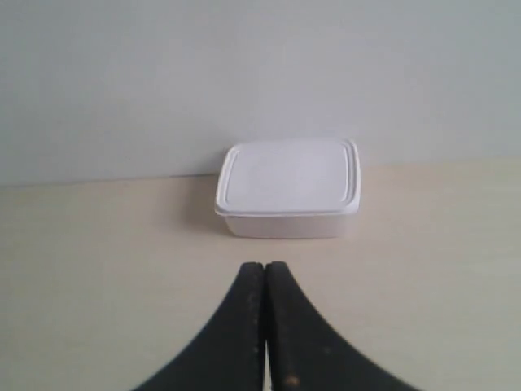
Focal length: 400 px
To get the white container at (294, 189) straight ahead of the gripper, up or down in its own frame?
down
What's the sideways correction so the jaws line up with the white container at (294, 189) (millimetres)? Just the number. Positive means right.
44
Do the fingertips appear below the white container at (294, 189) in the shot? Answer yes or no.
Yes
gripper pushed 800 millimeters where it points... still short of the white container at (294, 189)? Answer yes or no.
No
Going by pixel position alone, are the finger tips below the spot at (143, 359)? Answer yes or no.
No
